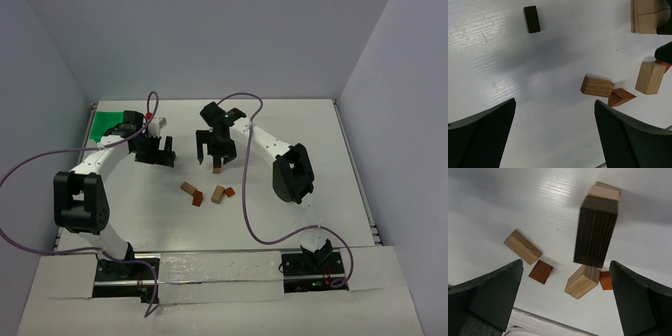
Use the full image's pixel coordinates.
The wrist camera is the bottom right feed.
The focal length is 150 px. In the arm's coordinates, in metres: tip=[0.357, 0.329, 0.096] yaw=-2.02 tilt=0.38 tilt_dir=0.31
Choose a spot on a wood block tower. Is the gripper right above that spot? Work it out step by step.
Wood block tower: pixel (595, 236)
Where the gripper would land: (583, 226)
Gap right in the picture ≈ 0.026 m
Gap up in the picture ≈ 0.033 m (measured in the arm's xy plane; from this camera angle, the point appears below the landing spot)
Picture right, in the arm's axes = (cos(yaw), sin(yaw)) = (cos(-2.02), sin(-2.02)) = (-0.434, -0.901)
Picture up, in the arm's axes = (-sin(yaw), cos(yaw)) = (0.901, -0.434)
Move = gap right * picture right + gap up * picture up = 0.026 * (-0.434, -0.901) + 0.033 * (0.901, -0.434) = (0.018, -0.038) m
Goal = tip + move = (0.357, 0.329) + (0.018, -0.038) = (0.375, 0.291) m
Length of the move = sqrt(0.018^2 + (-0.038)^2) = 0.042 m
Lined up (within 0.02 m)? 0.042 >= 0.02, so no
